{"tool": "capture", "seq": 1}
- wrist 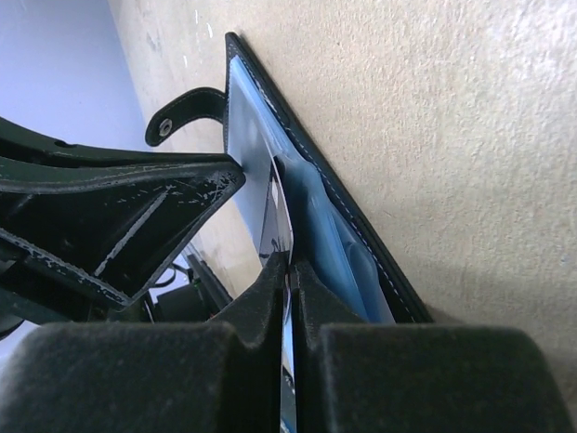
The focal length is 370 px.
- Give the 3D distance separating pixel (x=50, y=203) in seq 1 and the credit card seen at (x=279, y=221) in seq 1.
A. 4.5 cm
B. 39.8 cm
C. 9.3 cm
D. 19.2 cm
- C
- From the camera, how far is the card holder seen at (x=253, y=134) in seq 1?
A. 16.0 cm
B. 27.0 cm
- A
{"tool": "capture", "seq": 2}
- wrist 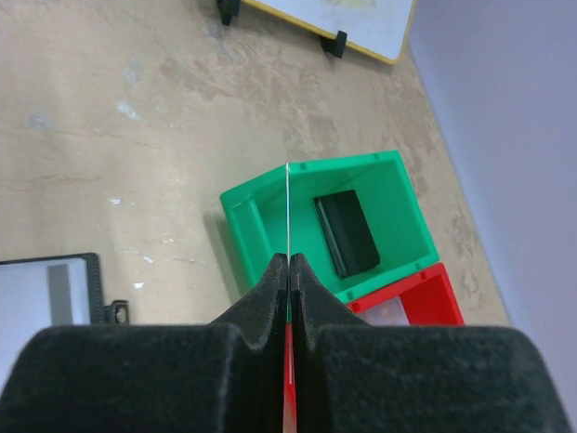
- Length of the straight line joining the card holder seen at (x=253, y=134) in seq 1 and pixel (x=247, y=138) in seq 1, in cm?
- 0.9 cm
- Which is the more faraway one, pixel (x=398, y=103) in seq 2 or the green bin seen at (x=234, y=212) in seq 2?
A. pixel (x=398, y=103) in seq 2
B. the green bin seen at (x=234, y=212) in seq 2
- A
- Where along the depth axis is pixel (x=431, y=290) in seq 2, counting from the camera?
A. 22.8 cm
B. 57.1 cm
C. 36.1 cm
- C
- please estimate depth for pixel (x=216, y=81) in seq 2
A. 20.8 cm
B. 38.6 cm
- B
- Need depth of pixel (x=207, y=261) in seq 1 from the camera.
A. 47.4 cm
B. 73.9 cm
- A
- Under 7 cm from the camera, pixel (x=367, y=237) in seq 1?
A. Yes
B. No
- B
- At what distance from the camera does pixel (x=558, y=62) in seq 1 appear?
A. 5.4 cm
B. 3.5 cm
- A
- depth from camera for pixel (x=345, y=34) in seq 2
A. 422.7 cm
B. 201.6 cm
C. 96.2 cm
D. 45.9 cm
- D
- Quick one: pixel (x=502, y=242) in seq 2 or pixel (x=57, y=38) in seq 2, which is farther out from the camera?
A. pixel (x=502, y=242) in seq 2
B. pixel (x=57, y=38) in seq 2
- A
